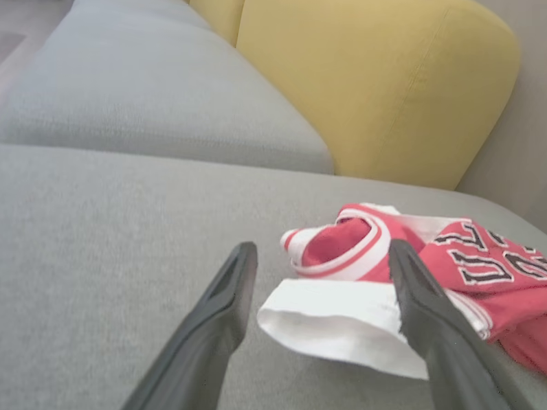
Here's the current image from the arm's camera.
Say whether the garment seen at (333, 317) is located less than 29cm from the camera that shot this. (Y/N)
Y
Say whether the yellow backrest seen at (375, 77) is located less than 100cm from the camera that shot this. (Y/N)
Y
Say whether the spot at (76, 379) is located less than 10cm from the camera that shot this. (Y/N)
N
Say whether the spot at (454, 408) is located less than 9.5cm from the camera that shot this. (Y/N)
Y
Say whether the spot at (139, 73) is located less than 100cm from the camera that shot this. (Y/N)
Y
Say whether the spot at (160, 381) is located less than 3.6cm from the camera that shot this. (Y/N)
N
